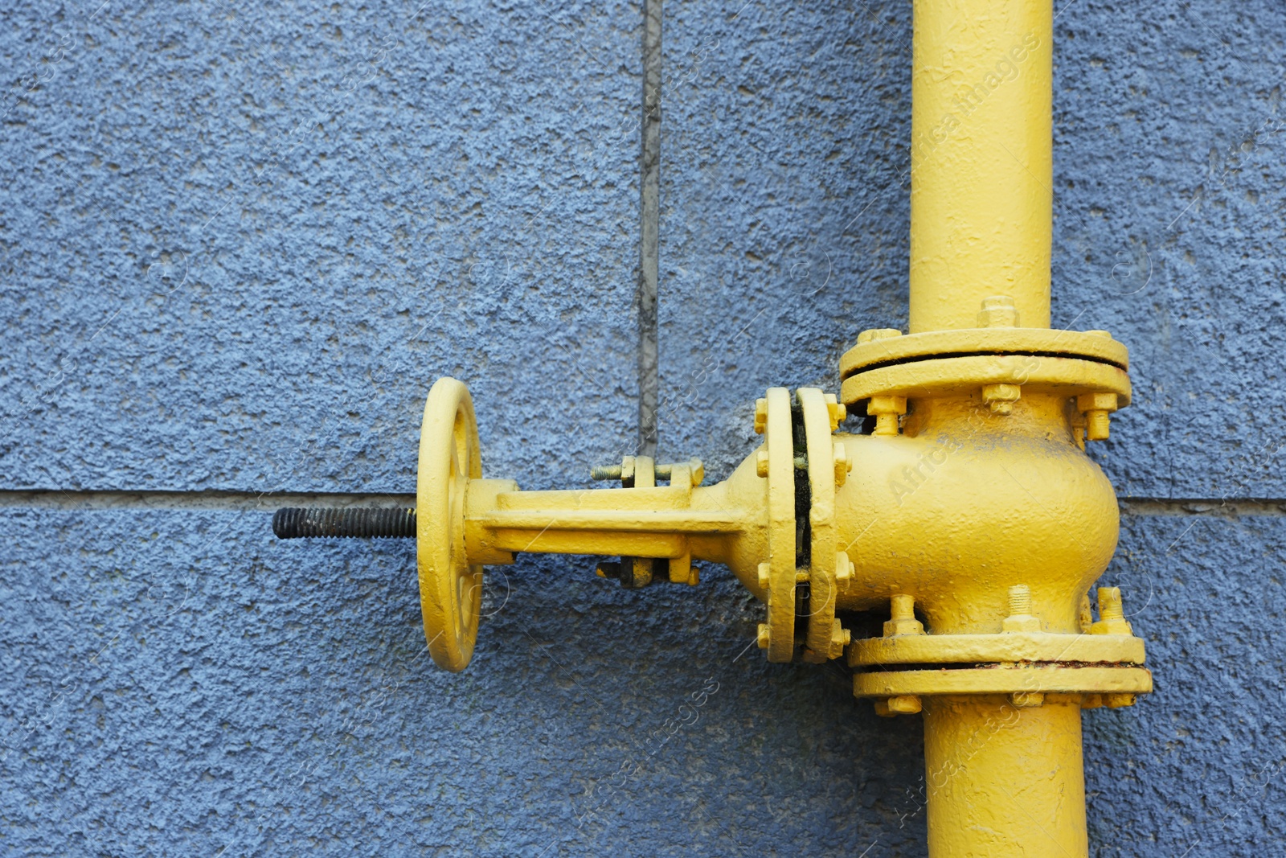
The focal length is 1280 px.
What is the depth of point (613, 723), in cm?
93.0
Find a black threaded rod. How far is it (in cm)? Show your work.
Position in the image: (345, 523)
Opposite edges: (273, 523), (415, 523)
Apparent span = 415 - 273 = 142 px
Physical span ≈ 9.5 cm
Distance from the camera = focal length × physical span / apparent span = 1280 × 9.5 / 142 = 85.6 cm
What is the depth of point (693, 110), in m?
0.964
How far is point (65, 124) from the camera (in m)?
0.968
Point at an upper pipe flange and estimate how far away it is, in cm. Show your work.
Position in the image: (987, 368)
Opposite edges: (840, 368), (1128, 373)
Apparent span = √((1128 - 840)² + (373 - 368)²) = 288 px
Physical span ≈ 17.9 cm
Distance from the camera = focal length × physical span / apparent span = 1280 × 17.9 / 288 = 79.6 cm
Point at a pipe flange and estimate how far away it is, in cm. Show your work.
Position in the image: (1007, 679)
Opposite edges: (853, 682), (1151, 677)
Apparent span = √((1151 - 853)² + (682 - 677)²) = 298 px
Physical span ≈ 18.0 cm
Distance from the camera = focal length × physical span / apparent span = 1280 × 18.0 / 298 = 77.3 cm
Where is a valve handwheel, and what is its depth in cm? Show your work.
Position in the image: (447, 525)
Opposite edges: (447, 379), (449, 669)
Apparent span = √((449 - 447)² + (669 - 379)²) = 290 px
Physical span ≈ 18.2 cm
Distance from the camera = focal length × physical span / apparent span = 1280 × 18.2 / 290 = 80.3 cm
